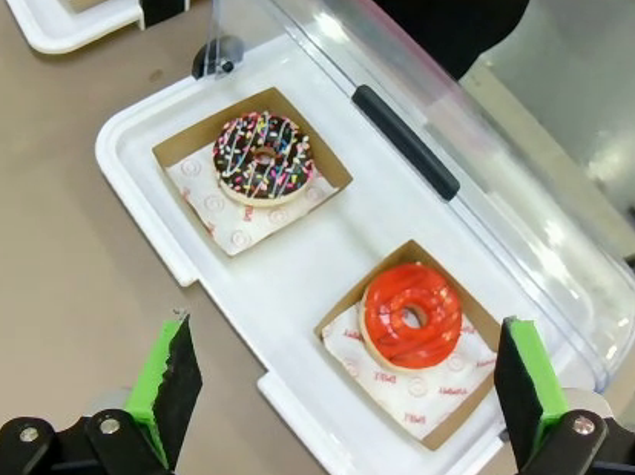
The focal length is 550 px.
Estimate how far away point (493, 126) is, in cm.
38.8
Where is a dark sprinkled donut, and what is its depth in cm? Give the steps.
Pixel: (261, 150)
Edge pixels: (213, 158), (312, 158)
Apparent size = 312 - 213 = 99 px
Actual size ≈ 9.0 cm
Distance = focal length · actual size / apparent size = 550 · 9.0 / 99 = 50.0 cm
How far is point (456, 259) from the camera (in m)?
0.532
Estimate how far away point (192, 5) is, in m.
0.622
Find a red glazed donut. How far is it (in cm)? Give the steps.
Pixel: (414, 290)
Edge pixels: (400, 265), (420, 369)
Apparent size = √((420 - 400)² + (369 - 265)²) = 106 px
Actual size ≈ 9.2 cm
Distance = focal length · actual size / apparent size = 550 · 9.2 / 106 = 47.7 cm
